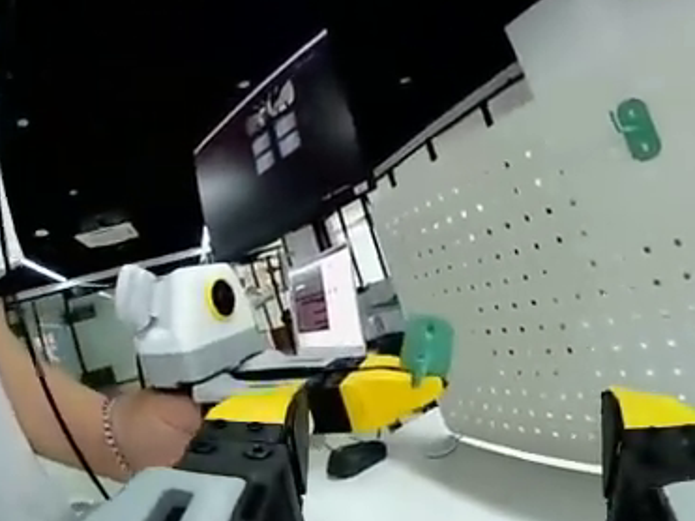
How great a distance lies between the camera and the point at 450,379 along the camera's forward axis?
50.3cm

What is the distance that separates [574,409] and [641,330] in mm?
124

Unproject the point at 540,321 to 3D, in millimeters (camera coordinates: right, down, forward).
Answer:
(177, 62, 339)

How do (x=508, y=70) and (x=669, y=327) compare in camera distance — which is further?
(x=508, y=70)

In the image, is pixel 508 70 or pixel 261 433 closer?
pixel 261 433

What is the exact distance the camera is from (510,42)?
8.842 ft

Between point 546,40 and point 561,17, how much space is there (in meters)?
0.23

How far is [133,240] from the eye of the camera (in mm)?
5453

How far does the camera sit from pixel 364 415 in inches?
7.14

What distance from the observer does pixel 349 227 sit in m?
6.54

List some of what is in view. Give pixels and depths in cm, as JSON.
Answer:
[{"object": "green hook", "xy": [635, 128], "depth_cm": 20.5}]

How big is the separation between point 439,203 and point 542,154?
15.1 cm

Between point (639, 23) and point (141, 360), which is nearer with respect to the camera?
point (141, 360)

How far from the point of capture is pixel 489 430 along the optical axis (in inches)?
18.06

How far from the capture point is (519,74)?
3.08 m

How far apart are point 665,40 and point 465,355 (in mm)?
397

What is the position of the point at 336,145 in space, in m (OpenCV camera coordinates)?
(-0.026, -0.215, 0.729)

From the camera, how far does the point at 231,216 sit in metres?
1.00
